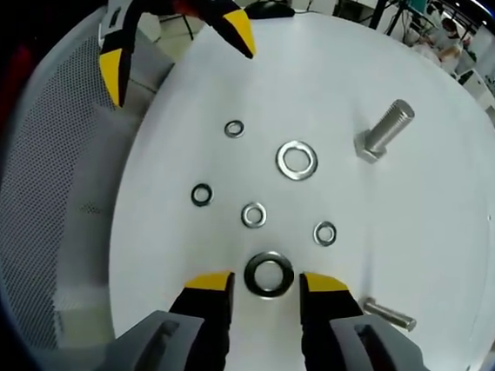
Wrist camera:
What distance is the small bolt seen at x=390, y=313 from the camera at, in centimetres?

It's about 7.1 cm away.

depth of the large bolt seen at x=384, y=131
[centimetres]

11.1 cm or so.

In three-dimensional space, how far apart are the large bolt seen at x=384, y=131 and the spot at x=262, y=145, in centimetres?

Looks like 10.4 cm.

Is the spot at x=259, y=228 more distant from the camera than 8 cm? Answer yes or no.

yes

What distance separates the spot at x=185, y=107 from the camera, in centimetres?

The spot at x=185, y=107 sits about 17.8 cm away.

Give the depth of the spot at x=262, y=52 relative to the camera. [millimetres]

206 mm or so.

